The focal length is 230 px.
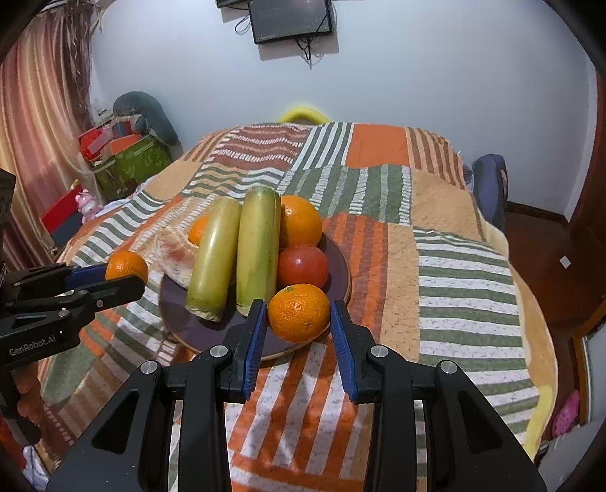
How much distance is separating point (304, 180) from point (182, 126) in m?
1.399

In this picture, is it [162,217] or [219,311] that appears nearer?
[219,311]

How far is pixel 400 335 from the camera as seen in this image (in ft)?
0.557

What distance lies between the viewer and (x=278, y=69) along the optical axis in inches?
37.63

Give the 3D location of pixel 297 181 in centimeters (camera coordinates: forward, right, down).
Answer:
(38.6, 0.3, -11.9)

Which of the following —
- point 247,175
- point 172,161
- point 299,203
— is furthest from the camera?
point 172,161

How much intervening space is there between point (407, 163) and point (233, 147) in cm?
35.7

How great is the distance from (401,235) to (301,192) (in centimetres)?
16.7

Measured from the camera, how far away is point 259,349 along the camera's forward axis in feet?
0.298

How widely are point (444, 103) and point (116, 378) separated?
147.1cm

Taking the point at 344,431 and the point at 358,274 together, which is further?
the point at 358,274

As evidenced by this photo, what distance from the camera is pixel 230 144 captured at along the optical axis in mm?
476

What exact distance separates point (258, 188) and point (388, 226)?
173 millimetres

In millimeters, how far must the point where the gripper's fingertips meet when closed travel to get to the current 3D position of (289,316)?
22

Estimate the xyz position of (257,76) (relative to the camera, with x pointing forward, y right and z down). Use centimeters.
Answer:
(100.3, -20.7, -94.7)

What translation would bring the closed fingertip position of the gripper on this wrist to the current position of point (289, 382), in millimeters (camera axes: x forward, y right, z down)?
(27, -6, 62)

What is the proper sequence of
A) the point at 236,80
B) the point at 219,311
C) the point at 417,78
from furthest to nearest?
the point at 236,80, the point at 417,78, the point at 219,311

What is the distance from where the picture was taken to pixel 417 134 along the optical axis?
399mm

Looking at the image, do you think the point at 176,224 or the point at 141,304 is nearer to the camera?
the point at 141,304

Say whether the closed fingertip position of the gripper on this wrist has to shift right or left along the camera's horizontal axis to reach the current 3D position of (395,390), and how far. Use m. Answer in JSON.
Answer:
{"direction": "right", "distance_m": 0.029}

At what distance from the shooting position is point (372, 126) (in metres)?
0.444

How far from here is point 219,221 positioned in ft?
0.675

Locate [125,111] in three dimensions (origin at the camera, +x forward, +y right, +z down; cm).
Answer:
(105.9, -115.6, -94.8)

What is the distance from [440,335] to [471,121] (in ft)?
4.338

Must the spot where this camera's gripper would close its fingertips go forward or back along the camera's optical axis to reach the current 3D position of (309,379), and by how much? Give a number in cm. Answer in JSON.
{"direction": "forward", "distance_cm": 2.8}

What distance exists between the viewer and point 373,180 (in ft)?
1.069

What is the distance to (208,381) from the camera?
6.2 cm
